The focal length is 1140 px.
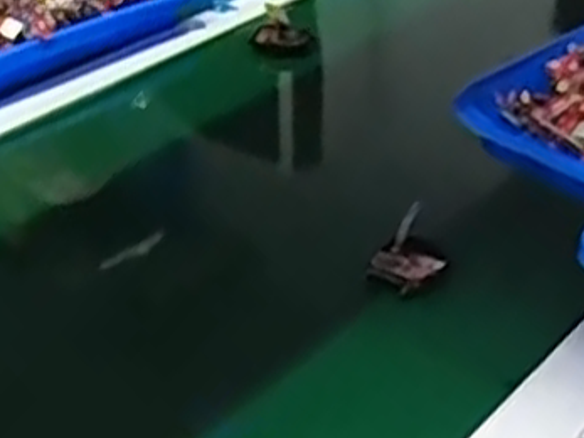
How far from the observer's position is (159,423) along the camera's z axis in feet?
4.694

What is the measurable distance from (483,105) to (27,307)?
92.9 cm

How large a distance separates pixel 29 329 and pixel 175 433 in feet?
0.747

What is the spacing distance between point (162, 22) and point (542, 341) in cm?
46.6

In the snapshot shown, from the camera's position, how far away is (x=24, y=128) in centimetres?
76.3

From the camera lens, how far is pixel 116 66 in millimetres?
835

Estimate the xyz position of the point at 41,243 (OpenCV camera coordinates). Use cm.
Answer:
(-31.4, 3.1, 140.7)

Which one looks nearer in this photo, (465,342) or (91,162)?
(465,342)

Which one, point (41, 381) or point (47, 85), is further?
point (41, 381)

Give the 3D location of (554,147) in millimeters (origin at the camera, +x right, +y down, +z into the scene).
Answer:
(119, -33, 526)

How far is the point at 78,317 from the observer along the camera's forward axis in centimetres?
139.9

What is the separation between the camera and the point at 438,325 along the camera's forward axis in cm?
57.6

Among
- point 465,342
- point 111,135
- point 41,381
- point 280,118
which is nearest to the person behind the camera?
point 465,342

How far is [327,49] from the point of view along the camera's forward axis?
7.890ft

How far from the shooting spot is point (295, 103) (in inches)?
97.53

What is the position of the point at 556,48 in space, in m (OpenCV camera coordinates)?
(0.141, -0.091, 0.619)

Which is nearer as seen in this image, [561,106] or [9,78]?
[561,106]

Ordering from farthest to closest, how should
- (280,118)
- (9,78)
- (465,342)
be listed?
(280,118), (9,78), (465,342)

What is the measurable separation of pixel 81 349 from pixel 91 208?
0.708 ft

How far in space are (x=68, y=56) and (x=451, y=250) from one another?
1815 mm

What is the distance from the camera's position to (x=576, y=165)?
0.522 meters

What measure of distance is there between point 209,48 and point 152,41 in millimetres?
45

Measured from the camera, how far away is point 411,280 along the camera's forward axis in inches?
23.71
